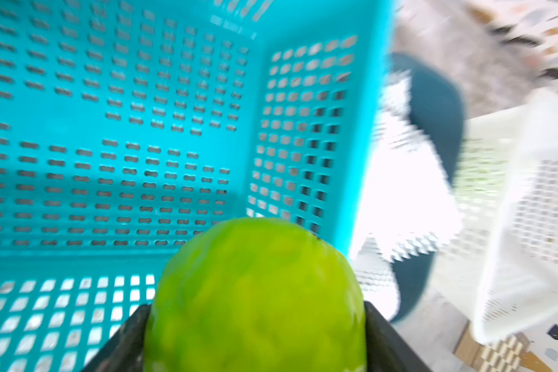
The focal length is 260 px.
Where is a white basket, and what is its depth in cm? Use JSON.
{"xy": [540, 215], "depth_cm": 45.5}
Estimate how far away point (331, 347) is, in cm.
6.5
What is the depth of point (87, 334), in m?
0.151
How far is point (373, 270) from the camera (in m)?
0.265
